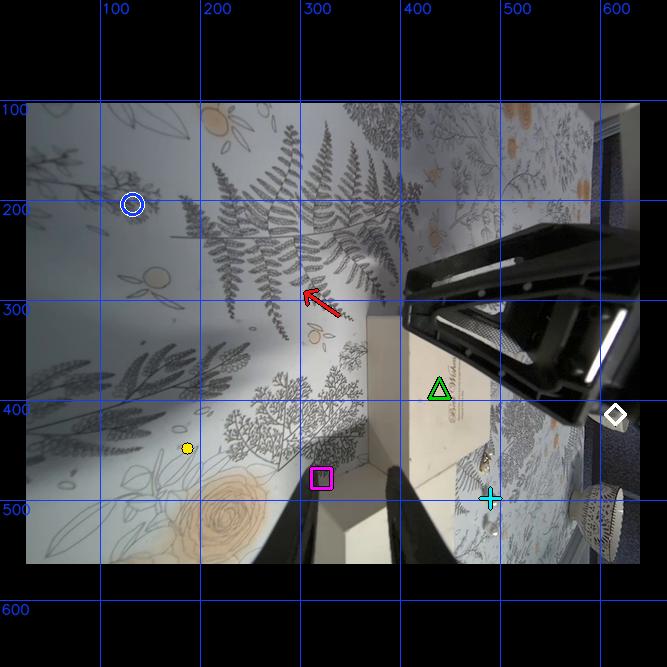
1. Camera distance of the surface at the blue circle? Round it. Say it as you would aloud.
Ten centimetres
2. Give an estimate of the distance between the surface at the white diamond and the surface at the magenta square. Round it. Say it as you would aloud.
Fourteen centimetres
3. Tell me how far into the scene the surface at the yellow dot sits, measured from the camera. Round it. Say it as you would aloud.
Eleven centimetres
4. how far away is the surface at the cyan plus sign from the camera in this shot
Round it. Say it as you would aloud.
Twenty-six centimetres
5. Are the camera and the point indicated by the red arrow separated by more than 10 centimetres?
Yes
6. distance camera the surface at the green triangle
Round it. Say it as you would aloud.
Fifteen centimetres
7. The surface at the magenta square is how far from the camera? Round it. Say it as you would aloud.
Fifteen centimetres
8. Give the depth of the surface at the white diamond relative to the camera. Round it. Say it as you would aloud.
Nine centimetres
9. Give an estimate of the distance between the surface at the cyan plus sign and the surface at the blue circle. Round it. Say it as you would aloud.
Thirty-six centimetres
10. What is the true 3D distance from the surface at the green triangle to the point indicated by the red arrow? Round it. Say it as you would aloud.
Ten centimetres
